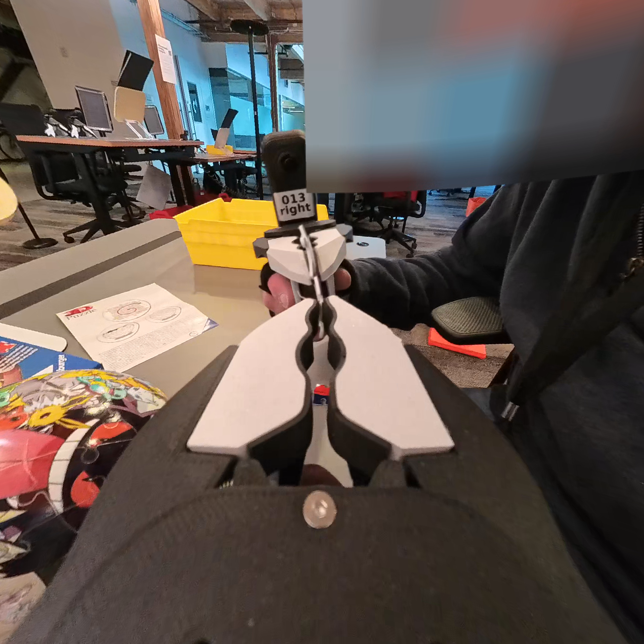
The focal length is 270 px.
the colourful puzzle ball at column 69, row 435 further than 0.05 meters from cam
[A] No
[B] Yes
[B] Yes
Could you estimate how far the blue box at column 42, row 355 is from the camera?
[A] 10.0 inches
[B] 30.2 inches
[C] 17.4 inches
[A] 10.0 inches
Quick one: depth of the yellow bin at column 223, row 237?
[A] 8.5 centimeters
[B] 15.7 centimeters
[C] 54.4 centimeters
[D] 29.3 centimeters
[C] 54.4 centimeters
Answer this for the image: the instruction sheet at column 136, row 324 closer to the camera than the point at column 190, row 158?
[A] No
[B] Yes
[B] Yes
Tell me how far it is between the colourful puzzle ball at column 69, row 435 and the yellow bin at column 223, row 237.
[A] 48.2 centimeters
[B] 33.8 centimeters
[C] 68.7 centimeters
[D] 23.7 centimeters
[A] 48.2 centimeters
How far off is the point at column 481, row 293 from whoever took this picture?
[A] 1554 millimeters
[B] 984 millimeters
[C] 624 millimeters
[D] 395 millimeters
[D] 395 millimeters
